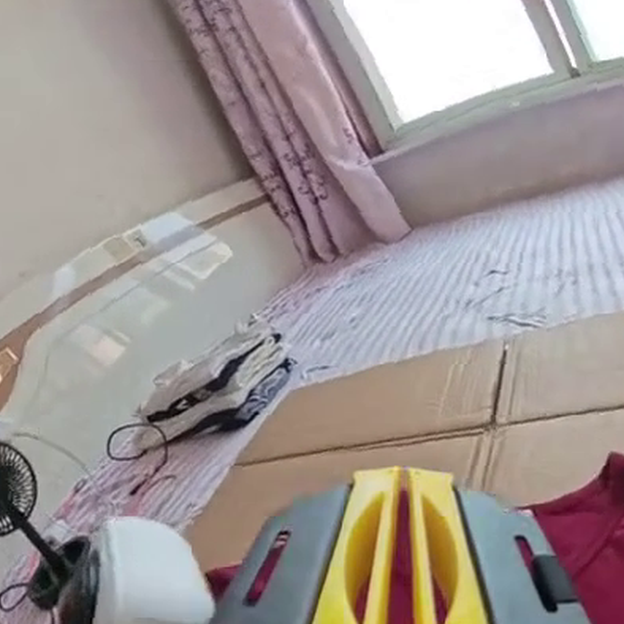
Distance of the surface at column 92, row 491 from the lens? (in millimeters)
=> 1133
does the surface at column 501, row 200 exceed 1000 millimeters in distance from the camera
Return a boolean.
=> True
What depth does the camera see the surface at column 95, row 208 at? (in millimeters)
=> 1741
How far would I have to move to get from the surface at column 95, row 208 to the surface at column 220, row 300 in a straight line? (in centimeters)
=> 65.3
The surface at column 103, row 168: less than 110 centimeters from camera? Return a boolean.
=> False
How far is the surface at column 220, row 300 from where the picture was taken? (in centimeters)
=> 197.8
